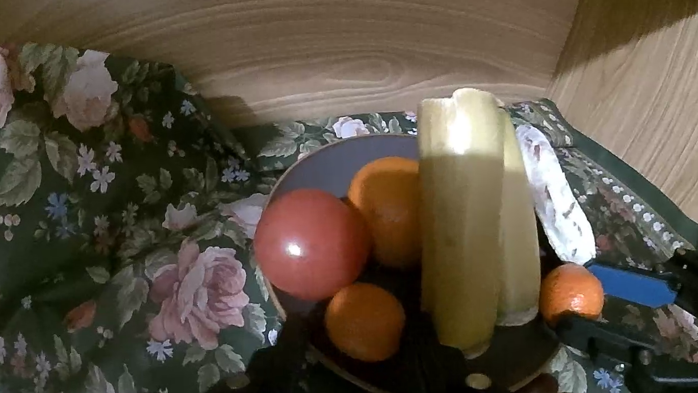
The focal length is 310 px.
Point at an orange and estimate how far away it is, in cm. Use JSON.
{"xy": [362, 317], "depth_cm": 11.1}
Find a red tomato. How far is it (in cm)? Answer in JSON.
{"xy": [311, 241], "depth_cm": 11.9}
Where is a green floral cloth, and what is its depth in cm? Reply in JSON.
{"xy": [104, 206], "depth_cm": 13.1}
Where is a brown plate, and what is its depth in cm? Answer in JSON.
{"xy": [518, 353], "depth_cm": 13.6}
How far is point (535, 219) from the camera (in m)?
0.149
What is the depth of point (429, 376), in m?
0.082
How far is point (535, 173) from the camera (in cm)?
14.0
